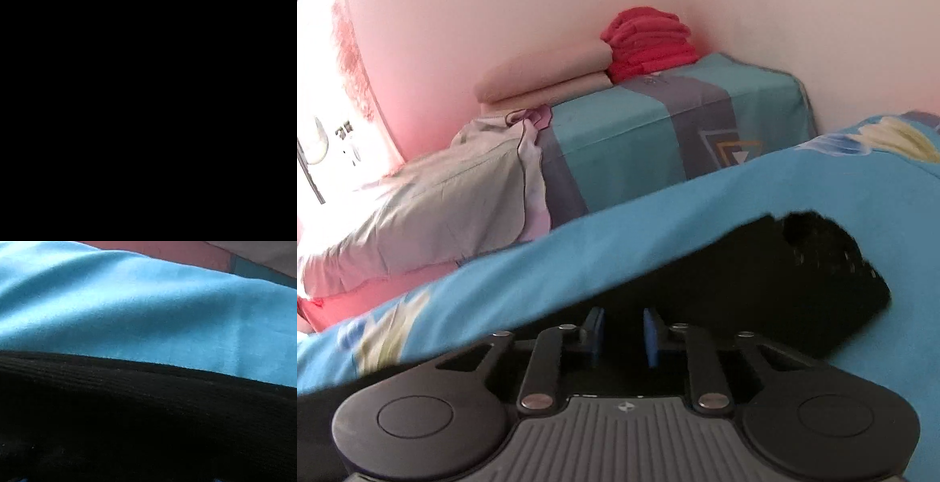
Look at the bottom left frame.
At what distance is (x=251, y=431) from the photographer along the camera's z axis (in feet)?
0.485

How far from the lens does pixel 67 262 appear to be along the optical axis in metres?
0.229

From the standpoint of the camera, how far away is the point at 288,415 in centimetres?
15.8

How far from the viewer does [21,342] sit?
17.8cm

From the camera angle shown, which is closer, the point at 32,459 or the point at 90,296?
the point at 32,459

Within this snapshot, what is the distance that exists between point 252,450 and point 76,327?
131 mm

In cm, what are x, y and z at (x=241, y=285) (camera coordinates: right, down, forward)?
(7.8, -6.5, 23.2)

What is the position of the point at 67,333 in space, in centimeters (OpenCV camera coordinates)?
(-5.2, -1.9, 18.6)

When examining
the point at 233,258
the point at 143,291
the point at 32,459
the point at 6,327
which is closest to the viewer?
the point at 32,459

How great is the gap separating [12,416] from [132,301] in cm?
11.3

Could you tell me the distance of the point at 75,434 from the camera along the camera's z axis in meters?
0.142

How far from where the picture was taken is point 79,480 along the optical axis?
0.444 ft

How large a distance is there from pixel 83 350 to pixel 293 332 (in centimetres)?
16.0

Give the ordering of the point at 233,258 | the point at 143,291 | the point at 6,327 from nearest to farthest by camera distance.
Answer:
the point at 6,327
the point at 143,291
the point at 233,258

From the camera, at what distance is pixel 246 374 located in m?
0.187

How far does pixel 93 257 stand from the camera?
0.242m

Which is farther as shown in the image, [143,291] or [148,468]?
[143,291]

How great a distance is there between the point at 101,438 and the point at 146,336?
7.9cm

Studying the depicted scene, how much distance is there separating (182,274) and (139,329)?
76 mm

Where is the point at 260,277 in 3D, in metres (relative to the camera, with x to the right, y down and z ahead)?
(0.263, -0.205, 0.644)

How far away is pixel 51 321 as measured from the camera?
0.188 m

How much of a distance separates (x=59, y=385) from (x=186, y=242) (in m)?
0.569

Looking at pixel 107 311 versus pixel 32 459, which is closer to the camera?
pixel 32 459
